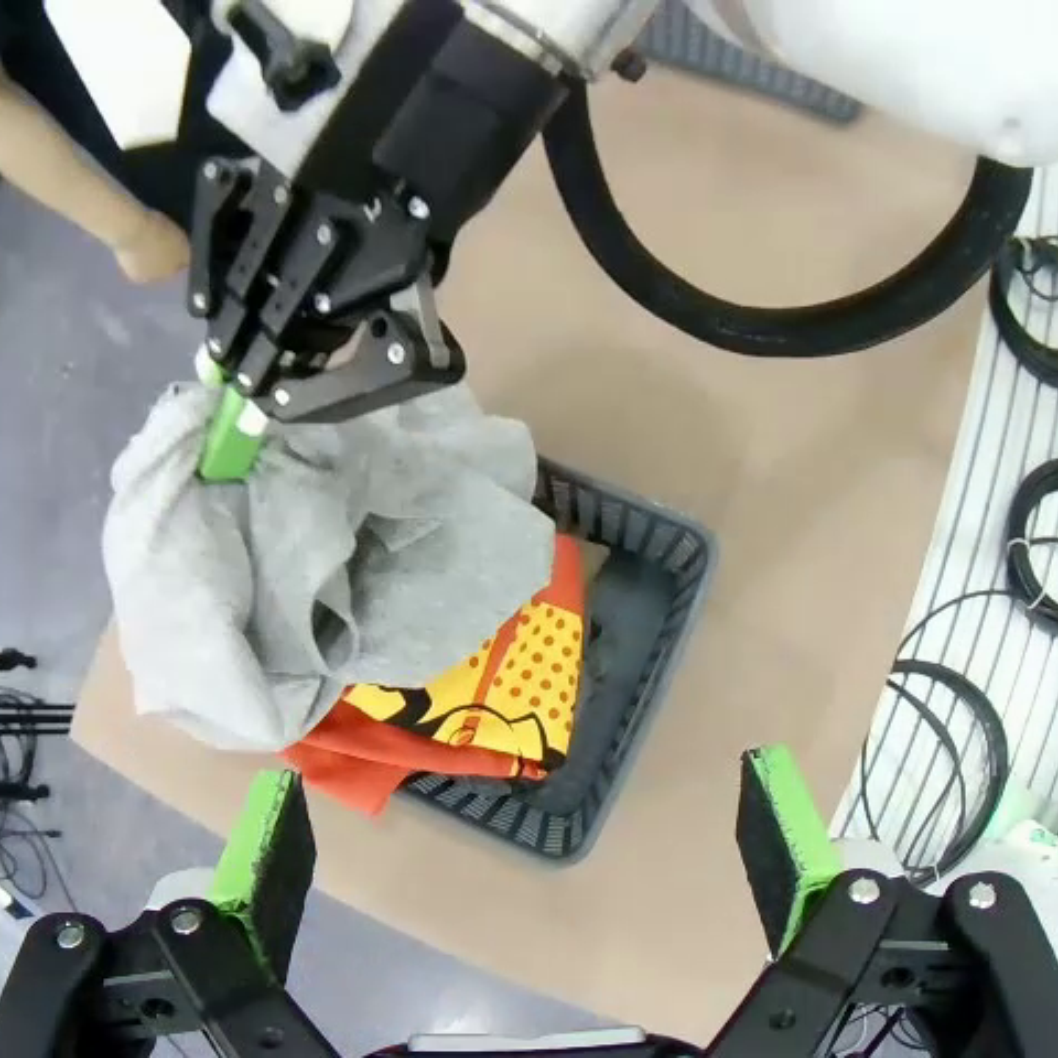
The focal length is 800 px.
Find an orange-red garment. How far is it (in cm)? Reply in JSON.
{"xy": [492, 717], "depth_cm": 43.6}
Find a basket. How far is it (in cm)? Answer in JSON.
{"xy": [651, 585], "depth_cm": 57.5}
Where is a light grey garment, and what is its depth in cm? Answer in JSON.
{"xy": [380, 541], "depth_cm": 32.9}
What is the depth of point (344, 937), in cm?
139.8
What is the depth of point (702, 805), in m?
0.55
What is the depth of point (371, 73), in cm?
17.4
